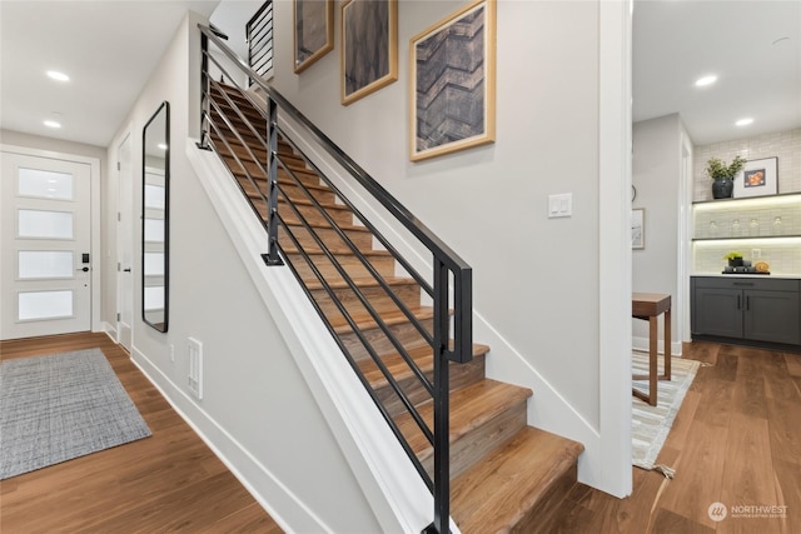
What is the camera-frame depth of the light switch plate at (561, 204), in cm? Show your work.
Edge pixels: (560, 193), (560, 217)
Physical span across the view: about 10.9 cm
Span in pixels = 217 - 193 = 24 px
Focal length: about 360 px
Distance = focal length * physical span / span in pixels = 360 * 10.9 / 24 = 163.5 cm
